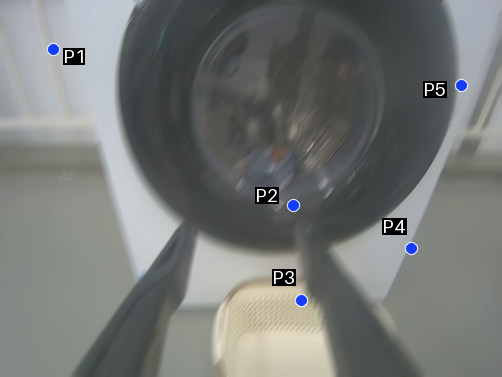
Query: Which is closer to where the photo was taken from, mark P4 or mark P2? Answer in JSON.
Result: {"result": "mark P2"}
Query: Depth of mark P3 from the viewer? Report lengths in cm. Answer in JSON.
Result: {"result_cm": 54.6}
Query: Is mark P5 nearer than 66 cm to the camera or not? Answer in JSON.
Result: {"result": true}
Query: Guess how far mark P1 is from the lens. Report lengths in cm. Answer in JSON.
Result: {"result_cm": 108.4}
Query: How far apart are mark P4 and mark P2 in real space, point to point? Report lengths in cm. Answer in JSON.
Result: {"result_cm": 62.2}
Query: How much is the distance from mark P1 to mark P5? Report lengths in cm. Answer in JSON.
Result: {"result_cm": 143.2}
